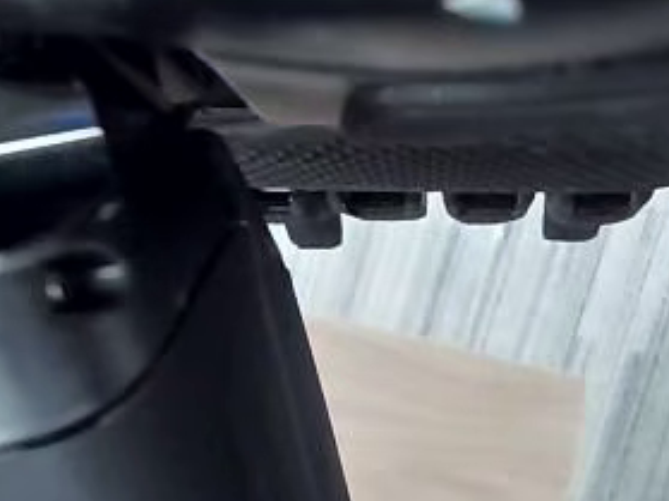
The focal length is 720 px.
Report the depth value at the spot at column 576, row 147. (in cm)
Close to 7 centimeters.
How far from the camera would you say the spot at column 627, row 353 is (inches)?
Roughly 26 inches.
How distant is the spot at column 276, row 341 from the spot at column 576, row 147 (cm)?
4 centimeters
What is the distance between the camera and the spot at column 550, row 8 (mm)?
Estimated at 53 millimeters.
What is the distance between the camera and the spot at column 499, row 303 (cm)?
Depth: 78 centimeters.
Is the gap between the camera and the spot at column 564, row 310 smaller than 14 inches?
no
